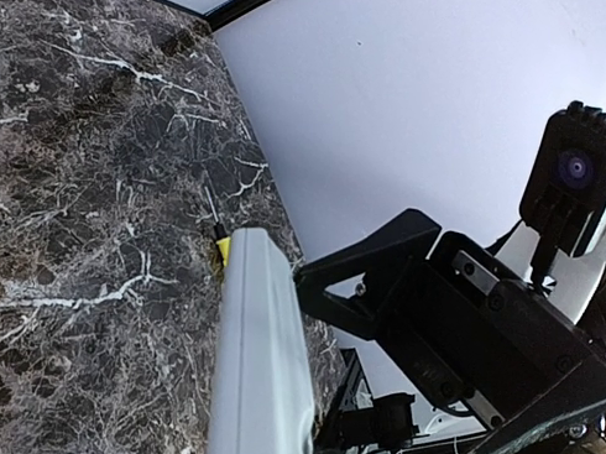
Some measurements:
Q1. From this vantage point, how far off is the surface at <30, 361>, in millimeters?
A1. 240 millimeters

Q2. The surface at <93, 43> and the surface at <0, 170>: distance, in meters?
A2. 0.213 meters

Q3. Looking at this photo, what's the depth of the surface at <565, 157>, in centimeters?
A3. 13.7 centimeters

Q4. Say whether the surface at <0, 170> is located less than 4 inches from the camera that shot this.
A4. nope

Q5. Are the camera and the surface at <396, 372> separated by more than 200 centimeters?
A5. nope

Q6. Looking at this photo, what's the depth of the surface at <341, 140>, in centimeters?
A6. 77.0 centimeters

